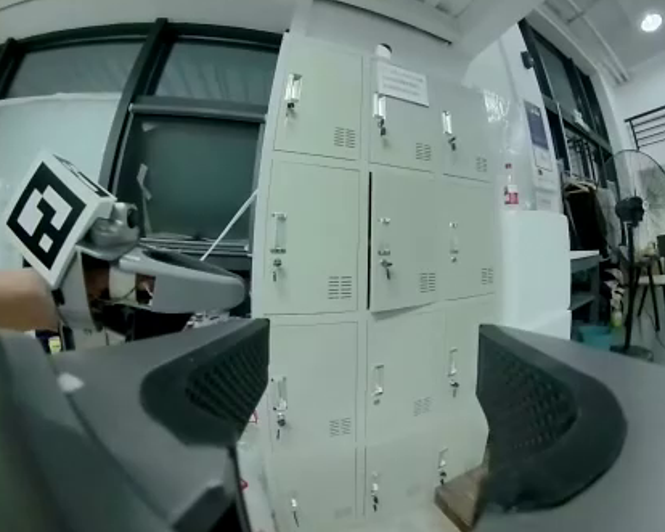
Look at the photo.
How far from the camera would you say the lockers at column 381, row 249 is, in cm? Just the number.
71.4
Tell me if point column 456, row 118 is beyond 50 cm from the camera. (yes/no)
Yes.
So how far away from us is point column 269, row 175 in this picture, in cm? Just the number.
63.1
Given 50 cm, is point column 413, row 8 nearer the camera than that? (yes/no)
No.
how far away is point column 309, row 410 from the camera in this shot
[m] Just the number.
0.708
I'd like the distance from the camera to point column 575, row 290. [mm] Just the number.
1342
